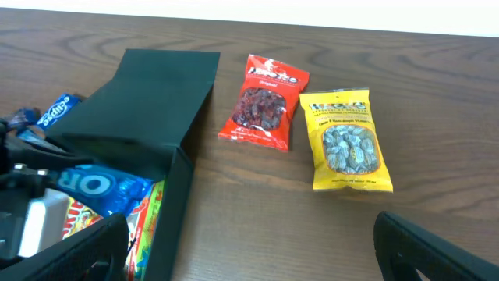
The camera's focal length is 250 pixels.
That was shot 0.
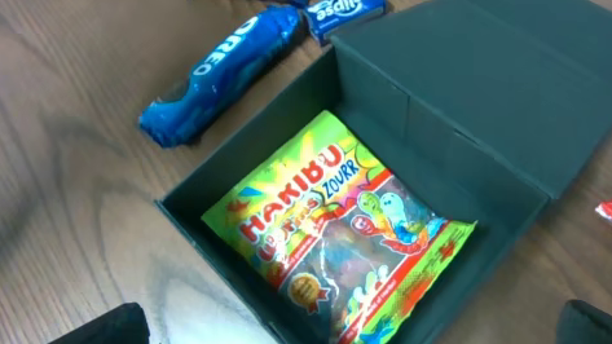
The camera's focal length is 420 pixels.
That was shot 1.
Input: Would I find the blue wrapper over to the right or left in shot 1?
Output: Left
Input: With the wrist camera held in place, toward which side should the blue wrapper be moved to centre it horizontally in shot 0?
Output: Right
